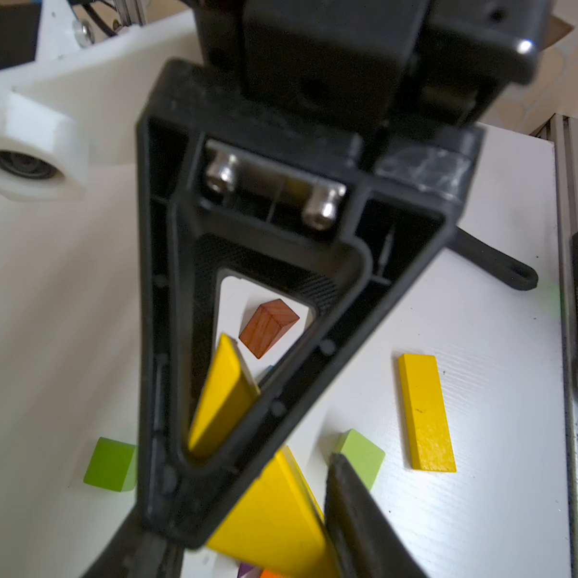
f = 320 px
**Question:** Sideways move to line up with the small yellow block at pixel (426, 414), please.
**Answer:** right: 144 millimetres

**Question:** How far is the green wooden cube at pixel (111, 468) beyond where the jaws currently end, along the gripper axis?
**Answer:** 96 millimetres

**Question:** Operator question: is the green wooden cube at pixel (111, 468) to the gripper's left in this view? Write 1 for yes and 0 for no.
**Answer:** 1

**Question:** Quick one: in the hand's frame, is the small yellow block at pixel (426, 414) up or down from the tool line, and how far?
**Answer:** down: 125 millimetres

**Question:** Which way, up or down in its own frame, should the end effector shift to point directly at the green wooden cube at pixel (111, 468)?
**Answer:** down

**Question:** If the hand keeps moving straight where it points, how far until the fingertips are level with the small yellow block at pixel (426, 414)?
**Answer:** 137 millimetres

